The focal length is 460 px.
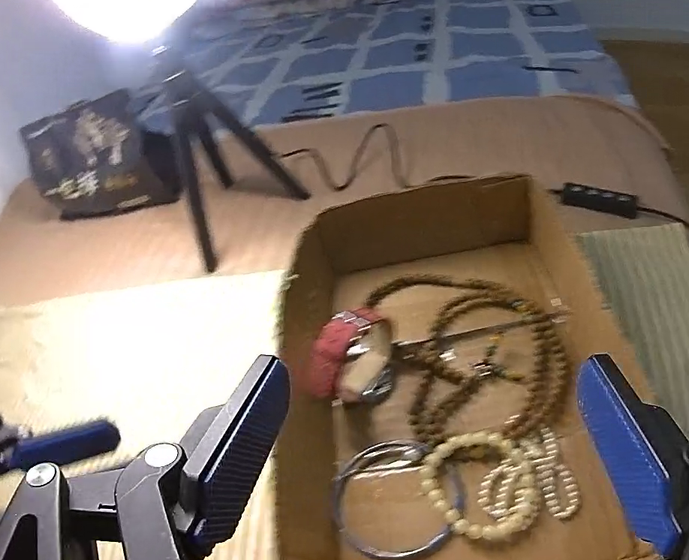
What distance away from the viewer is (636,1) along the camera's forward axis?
3.683 ft

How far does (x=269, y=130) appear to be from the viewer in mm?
575

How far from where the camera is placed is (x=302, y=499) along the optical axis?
0.716ft

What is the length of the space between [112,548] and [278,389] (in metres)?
0.27

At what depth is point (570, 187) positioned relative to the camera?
13.99 inches

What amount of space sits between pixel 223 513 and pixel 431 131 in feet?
1.51

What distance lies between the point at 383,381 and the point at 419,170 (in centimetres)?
23.3

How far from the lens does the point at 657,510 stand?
6.3 centimetres

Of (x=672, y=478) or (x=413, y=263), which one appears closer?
(x=672, y=478)

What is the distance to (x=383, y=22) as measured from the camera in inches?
32.87

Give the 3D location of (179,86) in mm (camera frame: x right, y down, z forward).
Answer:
(-149, -160, 357)

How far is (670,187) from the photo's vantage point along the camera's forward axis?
34.3 cm

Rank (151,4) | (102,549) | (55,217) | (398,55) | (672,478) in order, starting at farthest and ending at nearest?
(398,55), (55,217), (151,4), (102,549), (672,478)

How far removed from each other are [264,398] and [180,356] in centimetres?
27.5

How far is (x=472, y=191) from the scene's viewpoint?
1.018ft

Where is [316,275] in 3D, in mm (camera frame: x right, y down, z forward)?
(-20, -3, 328)

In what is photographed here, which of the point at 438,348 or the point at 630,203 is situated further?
the point at 630,203

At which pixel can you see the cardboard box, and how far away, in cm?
(564,271), 26.3 cm
